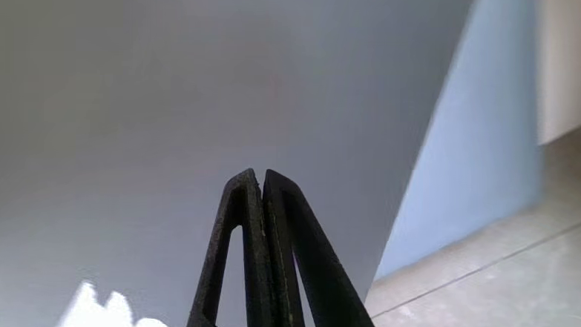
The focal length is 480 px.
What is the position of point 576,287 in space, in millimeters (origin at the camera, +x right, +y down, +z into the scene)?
(598, 264, 1087)

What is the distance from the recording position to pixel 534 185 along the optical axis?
1110mm

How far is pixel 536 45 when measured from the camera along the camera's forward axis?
785 mm

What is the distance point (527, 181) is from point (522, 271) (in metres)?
0.211

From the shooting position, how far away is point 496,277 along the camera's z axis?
3.786ft

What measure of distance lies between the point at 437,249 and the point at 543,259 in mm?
217

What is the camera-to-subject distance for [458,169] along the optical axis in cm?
96.3

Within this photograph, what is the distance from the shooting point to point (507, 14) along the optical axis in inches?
28.16

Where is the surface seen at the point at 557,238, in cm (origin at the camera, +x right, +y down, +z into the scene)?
(58.8, 17.0, 115.0)

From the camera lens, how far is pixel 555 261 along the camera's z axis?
1128mm

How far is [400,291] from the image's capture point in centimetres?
122.3

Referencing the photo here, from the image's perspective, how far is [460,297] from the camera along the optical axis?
1.162 metres

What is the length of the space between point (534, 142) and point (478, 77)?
10.94 inches

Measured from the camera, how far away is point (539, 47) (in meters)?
0.791

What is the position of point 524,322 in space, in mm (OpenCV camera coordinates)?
(498, 346, 1088)
